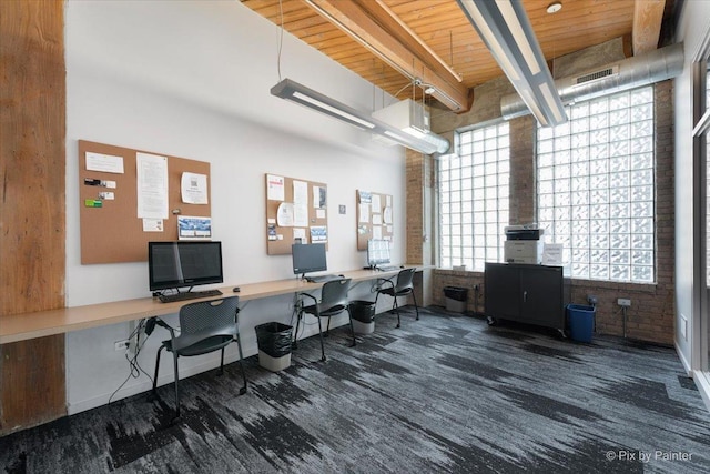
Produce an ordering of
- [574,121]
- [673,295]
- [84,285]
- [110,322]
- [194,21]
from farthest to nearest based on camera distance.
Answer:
[574,121] > [673,295] > [194,21] > [84,285] > [110,322]

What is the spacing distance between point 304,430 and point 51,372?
6.46 feet

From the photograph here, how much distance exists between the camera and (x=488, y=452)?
1.90m

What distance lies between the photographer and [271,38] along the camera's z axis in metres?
3.64

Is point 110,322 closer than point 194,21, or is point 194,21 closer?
point 110,322

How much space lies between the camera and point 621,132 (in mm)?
4047

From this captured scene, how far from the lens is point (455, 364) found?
3.20m

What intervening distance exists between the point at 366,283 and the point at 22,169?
4.09 meters

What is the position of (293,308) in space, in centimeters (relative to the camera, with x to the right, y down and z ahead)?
(-81, 94, 388)

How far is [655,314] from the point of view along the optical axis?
370 centimetres

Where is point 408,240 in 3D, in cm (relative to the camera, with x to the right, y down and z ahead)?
(107, 7, 585)

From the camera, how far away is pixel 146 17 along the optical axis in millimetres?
2697

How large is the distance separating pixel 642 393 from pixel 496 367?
3.78 ft

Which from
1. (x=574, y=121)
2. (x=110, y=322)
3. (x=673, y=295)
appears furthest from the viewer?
(x=574, y=121)

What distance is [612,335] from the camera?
3.97 metres

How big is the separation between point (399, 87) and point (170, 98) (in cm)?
373

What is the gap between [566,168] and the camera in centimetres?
448

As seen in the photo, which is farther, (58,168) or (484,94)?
(484,94)

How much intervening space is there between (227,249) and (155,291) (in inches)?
31.9

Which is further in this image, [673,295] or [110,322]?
[673,295]

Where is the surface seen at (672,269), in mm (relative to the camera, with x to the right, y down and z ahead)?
(3872, 392, 3582)

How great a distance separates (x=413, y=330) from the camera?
4.36 meters

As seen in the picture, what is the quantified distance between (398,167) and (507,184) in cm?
197
